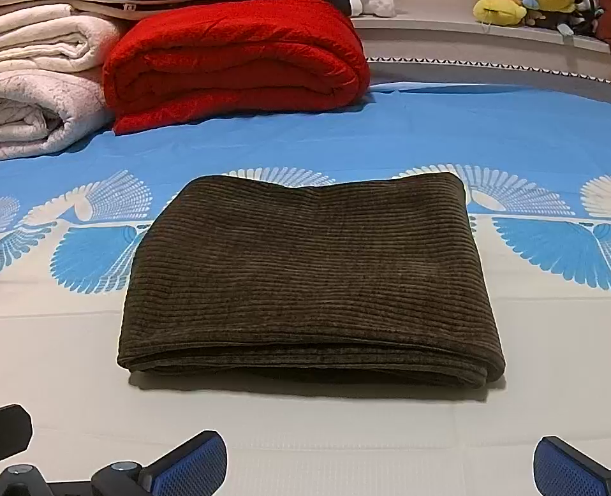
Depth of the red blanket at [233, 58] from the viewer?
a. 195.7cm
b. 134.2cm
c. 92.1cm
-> c
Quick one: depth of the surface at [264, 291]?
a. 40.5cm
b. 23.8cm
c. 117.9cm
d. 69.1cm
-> a
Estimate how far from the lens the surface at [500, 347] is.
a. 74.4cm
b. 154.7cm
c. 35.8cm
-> c
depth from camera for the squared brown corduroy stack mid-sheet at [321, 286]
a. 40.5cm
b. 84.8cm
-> a
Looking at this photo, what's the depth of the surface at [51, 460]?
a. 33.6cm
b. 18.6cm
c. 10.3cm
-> a
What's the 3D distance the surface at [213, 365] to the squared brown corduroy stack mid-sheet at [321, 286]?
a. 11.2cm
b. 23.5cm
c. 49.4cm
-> a
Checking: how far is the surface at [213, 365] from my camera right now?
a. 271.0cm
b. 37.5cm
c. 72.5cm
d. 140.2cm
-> b
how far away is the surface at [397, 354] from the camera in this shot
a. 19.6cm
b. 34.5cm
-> b
